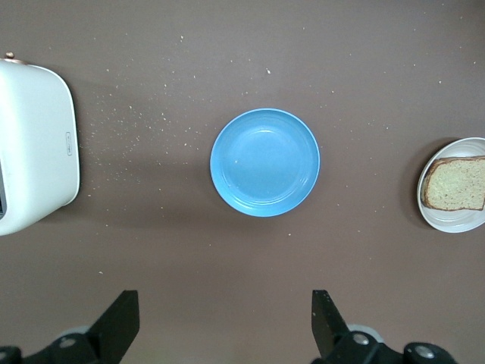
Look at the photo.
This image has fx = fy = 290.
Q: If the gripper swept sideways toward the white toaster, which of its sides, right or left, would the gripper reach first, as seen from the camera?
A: right
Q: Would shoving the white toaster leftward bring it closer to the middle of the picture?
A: no
